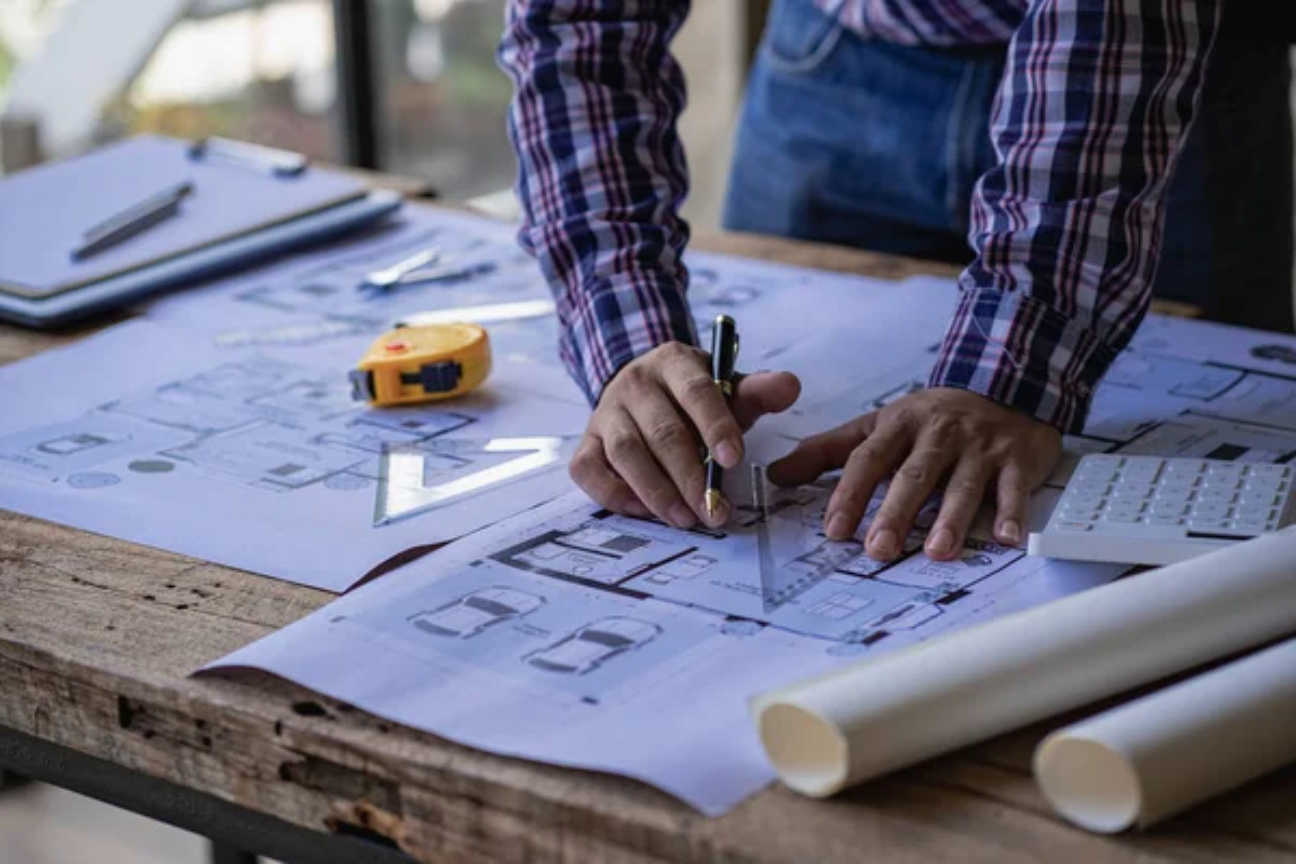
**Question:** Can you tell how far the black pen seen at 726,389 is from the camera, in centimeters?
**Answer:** 159.5 cm

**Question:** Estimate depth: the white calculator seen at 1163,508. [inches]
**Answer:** 56.5 in

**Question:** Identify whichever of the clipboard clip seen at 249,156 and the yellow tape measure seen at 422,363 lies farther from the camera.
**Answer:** The clipboard clip

